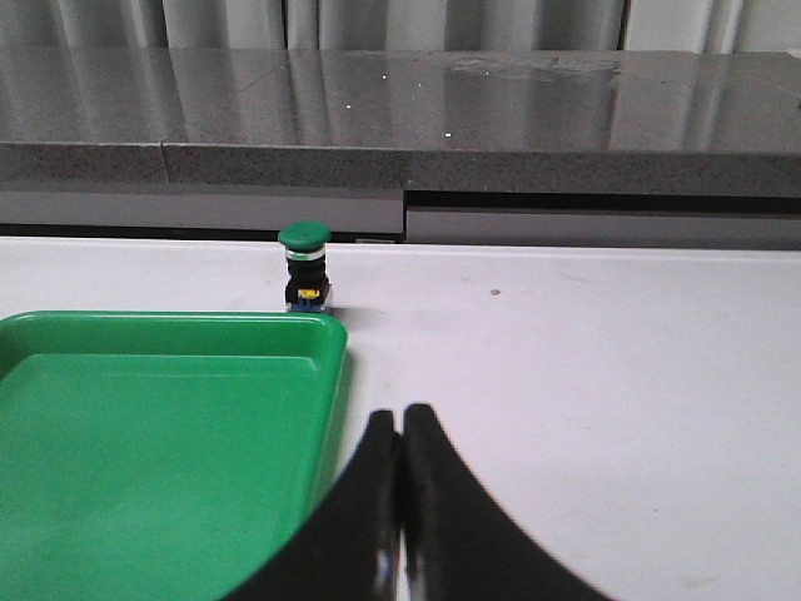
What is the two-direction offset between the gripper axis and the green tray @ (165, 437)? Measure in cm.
Left 14.1 centimetres; down 14.4 centimetres.
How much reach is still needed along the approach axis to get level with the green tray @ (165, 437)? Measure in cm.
Around 21.9 centimetres.
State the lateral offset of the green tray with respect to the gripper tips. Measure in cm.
Left 14.1 centimetres.
